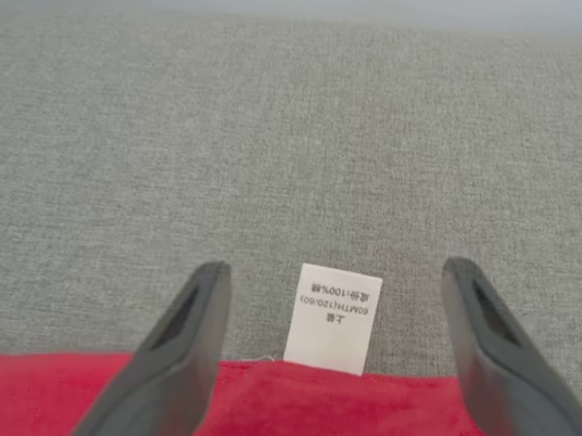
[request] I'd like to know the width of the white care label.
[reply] 25 mm
